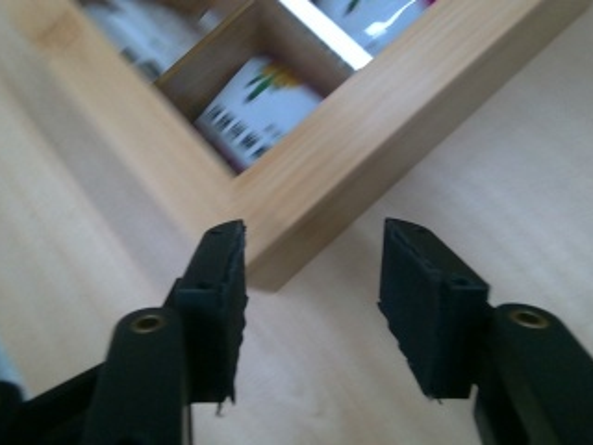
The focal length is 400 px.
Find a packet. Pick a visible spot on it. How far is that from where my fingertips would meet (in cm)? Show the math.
Where the fingertips would meet: pixel (312, 253), depth: about 11.2 cm
Packet: pixel (264, 102), depth: about 16.5 cm
Ahead = object depth - fingertip depth = 16.5 - 11.2 = 5.3 cm
Right of the fingertips: about -1.6 cm
Down from the fingertips: about -5.8 cm
Straight-line distance = sqrt(ahead^2 + right^2 + down^2) = sqrt(5.3^2 + (-1.6)^2 + (-5.8)^2) = 8.0 cm
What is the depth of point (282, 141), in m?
0.130
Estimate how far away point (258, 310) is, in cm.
20.7
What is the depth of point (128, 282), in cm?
22.1
